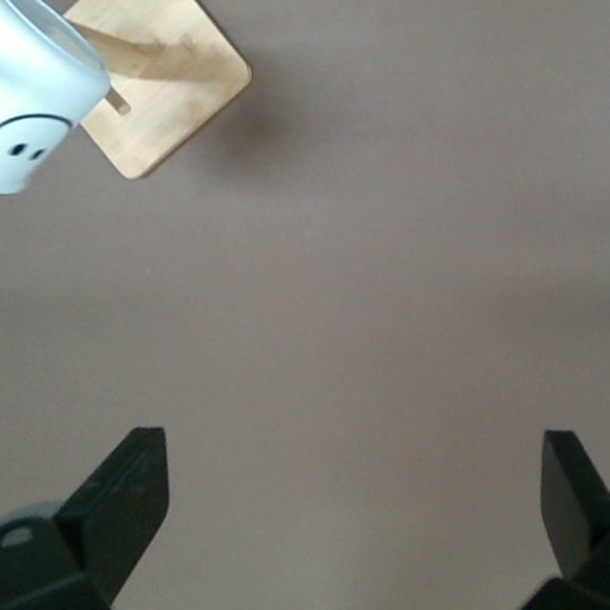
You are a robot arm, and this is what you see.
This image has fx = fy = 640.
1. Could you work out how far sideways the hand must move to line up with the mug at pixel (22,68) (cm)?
left: 17.2 centimeters
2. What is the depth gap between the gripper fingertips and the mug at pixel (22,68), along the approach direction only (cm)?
~15.6 centimeters
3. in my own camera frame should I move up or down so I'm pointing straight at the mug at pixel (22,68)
up
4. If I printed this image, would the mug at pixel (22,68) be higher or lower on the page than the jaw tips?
higher
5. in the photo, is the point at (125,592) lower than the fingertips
yes
